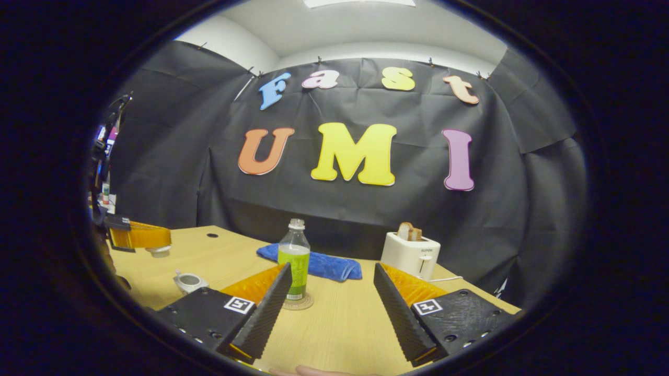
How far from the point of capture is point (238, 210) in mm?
794

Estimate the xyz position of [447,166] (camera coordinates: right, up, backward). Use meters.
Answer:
(0.463, 0.122, -0.572)

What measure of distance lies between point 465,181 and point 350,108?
2.203 ft

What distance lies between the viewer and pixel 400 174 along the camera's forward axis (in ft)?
2.10

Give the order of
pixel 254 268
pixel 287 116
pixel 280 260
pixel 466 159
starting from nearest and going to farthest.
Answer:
pixel 280 260 → pixel 254 268 → pixel 466 159 → pixel 287 116

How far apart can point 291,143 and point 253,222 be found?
496 millimetres

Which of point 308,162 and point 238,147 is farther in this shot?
point 238,147

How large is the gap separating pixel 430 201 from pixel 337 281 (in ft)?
1.57

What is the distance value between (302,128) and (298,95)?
1.066ft

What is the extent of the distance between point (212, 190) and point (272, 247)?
668mm

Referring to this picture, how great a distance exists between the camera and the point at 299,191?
732 mm

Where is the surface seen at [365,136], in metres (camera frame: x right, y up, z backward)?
(0.132, 0.285, -0.708)

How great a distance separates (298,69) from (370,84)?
0.67 m

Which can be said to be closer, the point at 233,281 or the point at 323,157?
the point at 233,281

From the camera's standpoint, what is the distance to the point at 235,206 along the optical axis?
0.80 m

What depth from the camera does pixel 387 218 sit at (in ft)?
2.07

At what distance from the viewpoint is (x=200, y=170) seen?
2.804 ft

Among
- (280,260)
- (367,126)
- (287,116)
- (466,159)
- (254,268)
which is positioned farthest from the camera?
(287,116)

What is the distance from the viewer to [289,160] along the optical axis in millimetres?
779

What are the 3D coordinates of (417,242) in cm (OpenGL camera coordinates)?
(22.9, -16.0, -41.1)

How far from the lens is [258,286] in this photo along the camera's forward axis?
0.09 metres

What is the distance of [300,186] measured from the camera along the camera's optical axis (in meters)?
0.73
